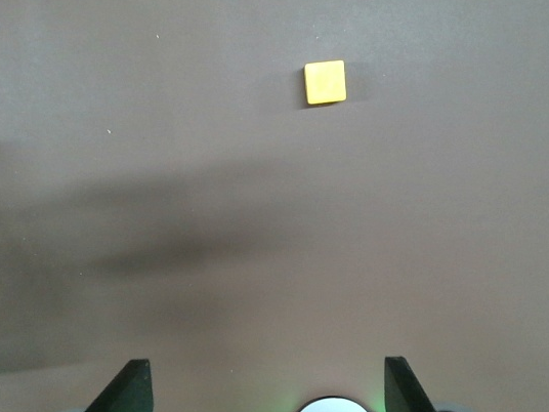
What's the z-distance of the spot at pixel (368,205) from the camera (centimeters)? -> 59.7cm, roughly.
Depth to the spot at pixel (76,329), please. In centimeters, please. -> Around 68.4cm.
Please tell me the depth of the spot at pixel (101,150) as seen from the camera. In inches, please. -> Maybe 23.5in.
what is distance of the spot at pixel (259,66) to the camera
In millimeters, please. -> Approximately 554mm.
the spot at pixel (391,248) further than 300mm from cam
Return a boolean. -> True
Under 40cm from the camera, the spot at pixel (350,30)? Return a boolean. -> False
